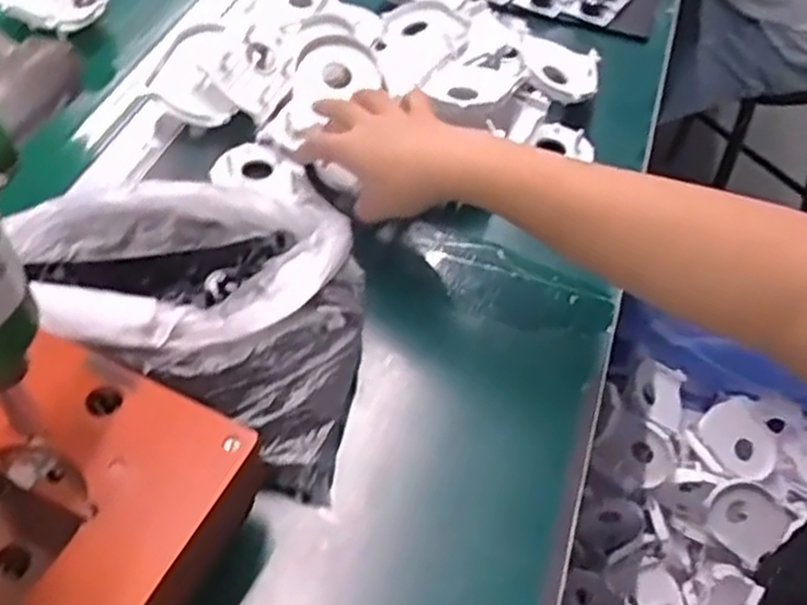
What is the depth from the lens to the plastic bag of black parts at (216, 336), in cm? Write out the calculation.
Edge pixels: (25, 272), (364, 272)
Actual size across the line of sight ≈ 20.4 cm
Size in pixels = 364 - 25 = 339 px
Focal length ≈ 810 px
Distance = focal length · actual size / size in pixels = 810 · 20.4 / 339 = 48.7 cm
